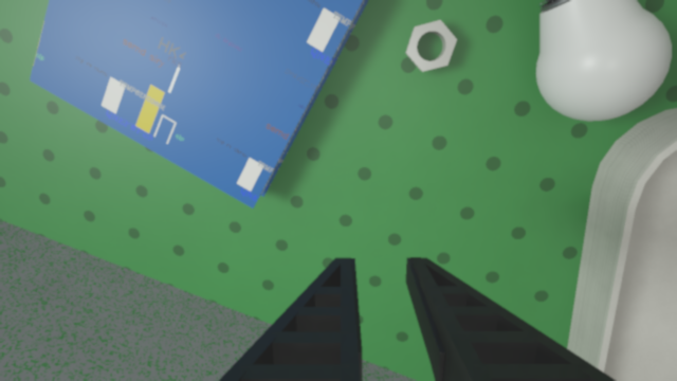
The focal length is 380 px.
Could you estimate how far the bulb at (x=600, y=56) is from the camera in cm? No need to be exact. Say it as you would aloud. thirteen centimetres
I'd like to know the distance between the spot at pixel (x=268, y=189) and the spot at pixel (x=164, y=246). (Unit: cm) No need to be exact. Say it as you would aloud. eight centimetres
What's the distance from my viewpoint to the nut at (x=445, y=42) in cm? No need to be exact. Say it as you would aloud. seventeen centimetres
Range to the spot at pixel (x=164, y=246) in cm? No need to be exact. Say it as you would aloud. twenty-three centimetres
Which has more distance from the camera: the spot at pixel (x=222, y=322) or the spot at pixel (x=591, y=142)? the spot at pixel (x=222, y=322)
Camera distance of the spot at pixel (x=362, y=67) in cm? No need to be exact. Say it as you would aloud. eighteen centimetres
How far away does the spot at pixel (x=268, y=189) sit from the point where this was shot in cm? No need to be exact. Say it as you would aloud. twenty-one centimetres
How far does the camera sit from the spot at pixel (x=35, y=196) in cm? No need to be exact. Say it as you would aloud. twenty-three centimetres
